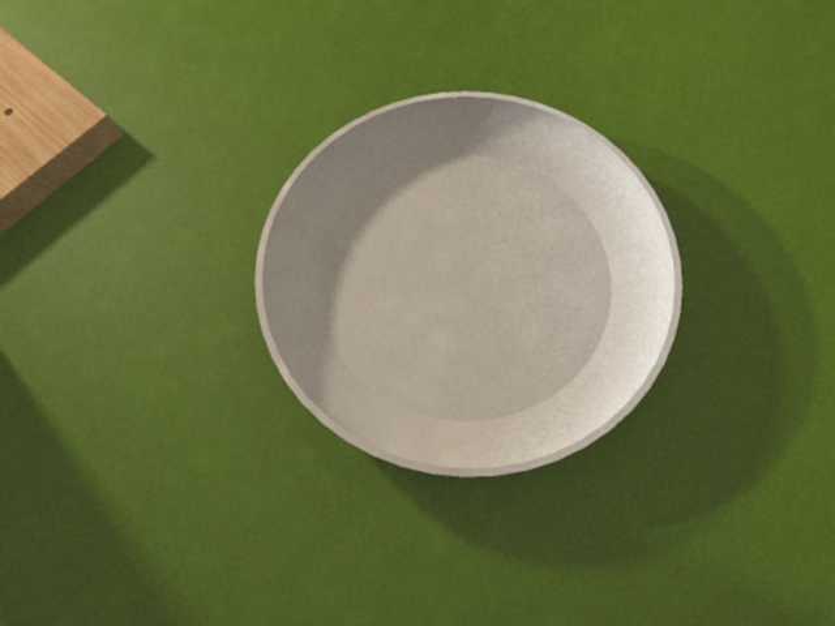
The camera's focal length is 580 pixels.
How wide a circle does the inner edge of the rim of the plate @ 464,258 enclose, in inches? Approximately 7.7 inches
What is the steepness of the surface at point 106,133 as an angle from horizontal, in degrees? Approximately 90°
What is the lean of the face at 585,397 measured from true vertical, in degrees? Approximately 64°
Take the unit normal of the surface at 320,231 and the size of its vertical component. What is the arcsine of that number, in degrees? Approximately 68°
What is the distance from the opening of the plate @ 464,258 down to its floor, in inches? Approximately 0.8 inches
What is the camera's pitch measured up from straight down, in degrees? Approximately 21°
